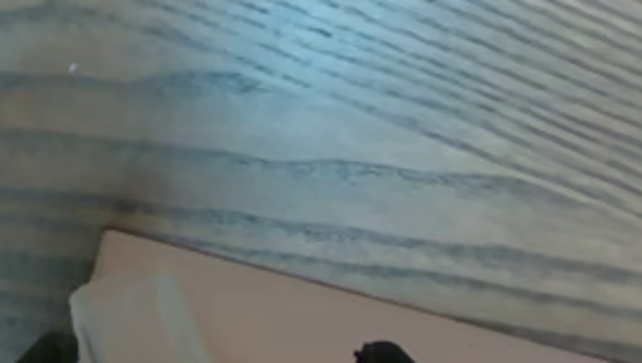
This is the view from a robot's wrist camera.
From the lens, the surface at (159, 183) is about 7.6 inches away.
The surface at (55, 300) has a depth from the camera of 7.6 inches.
For the surface at (259, 81) versus the surface at (591, 297), closer to the camera is the surface at (259, 81).
